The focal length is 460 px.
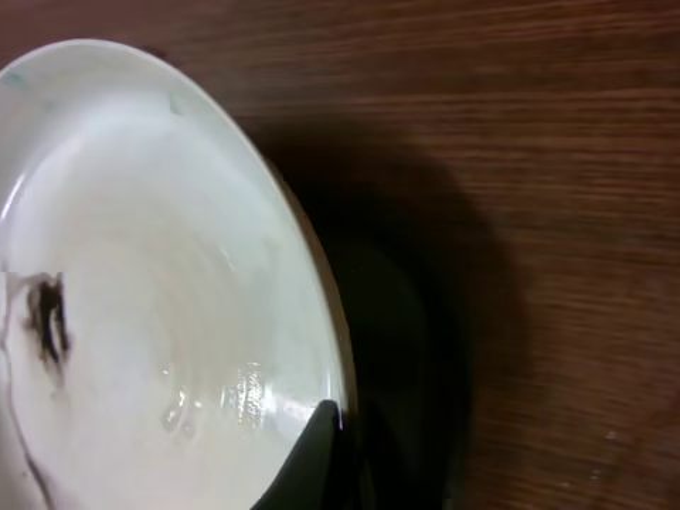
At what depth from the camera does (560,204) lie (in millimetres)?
120

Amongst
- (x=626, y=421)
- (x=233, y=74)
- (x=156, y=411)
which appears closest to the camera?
(x=626, y=421)

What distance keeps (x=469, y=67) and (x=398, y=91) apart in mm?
22

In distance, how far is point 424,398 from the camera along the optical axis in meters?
0.128

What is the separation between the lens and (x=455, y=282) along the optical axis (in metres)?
0.129

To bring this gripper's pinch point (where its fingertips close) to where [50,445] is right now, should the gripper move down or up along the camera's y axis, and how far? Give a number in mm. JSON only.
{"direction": "down", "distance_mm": 27}

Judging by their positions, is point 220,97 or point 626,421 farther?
point 220,97

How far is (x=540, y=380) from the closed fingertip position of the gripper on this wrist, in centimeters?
5.6

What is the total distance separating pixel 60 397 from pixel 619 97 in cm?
18.7

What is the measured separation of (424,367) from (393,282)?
26 millimetres

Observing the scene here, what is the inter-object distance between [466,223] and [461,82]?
4.1cm

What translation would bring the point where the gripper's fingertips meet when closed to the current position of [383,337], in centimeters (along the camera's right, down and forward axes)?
(1.1, -1.0, 3.8)

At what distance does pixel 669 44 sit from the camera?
11.4 centimetres

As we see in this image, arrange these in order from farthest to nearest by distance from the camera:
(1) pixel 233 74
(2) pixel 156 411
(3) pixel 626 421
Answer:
1. (1) pixel 233 74
2. (2) pixel 156 411
3. (3) pixel 626 421

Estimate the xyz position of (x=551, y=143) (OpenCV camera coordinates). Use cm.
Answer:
(5.7, -3.0, 12.2)

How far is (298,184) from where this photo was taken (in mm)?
150

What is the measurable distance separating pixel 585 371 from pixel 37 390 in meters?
0.167

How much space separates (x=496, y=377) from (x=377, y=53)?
103 mm

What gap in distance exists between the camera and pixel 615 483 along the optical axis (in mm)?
111

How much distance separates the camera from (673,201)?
11.1cm

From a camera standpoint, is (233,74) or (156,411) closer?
(156,411)

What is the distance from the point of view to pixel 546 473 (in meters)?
0.117

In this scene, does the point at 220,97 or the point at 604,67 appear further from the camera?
the point at 220,97

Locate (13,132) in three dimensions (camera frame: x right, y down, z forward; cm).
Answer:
(-9.9, -3.7, 14.0)

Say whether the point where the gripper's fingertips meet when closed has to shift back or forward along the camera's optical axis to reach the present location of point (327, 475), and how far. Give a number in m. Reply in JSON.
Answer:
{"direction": "back", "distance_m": 0.030}

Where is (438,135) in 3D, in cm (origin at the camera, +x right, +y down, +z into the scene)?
(2.9, -3.5, 13.4)

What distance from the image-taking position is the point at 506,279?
0.124 metres
